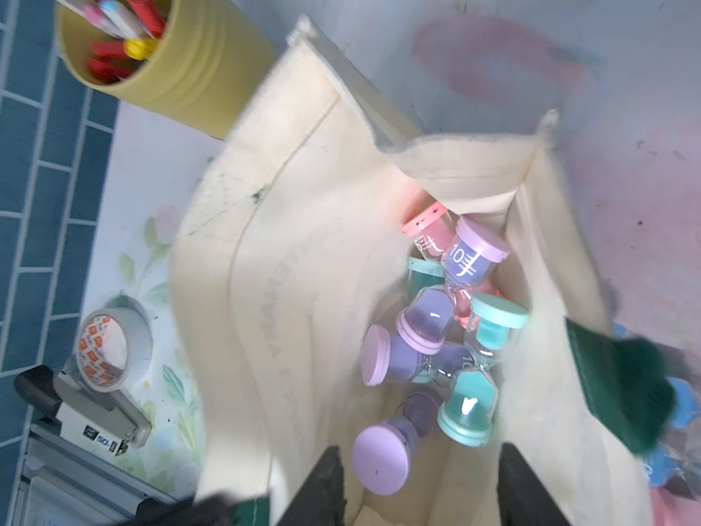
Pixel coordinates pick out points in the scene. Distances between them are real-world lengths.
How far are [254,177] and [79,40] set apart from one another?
0.857 ft

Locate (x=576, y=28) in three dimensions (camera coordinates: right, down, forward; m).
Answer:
(0.198, -0.192, 0.277)

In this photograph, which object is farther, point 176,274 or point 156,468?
point 156,468

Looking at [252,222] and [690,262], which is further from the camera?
[690,262]

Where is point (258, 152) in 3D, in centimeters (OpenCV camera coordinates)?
(-3.7, -4.4, 15.8)

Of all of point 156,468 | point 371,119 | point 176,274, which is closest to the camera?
point 371,119

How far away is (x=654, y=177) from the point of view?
0.832 ft

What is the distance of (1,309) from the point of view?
20.24 inches

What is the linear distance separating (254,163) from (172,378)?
39.0cm

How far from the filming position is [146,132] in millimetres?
486

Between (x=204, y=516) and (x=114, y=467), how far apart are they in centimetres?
42.1

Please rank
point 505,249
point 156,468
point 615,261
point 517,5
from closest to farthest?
point 505,249
point 615,261
point 517,5
point 156,468

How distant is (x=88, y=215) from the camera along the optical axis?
551mm

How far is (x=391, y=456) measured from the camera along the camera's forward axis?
0.25 meters

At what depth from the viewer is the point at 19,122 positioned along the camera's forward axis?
47.8cm

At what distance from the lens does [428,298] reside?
0.28m

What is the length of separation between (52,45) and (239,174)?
0.49 metres

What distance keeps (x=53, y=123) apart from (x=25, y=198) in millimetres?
92

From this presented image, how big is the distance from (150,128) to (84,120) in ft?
0.33

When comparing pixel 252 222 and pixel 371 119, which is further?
pixel 252 222

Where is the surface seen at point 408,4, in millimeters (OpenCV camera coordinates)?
(59, -240, 342)

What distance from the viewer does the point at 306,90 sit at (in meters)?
0.15

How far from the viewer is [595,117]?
272mm
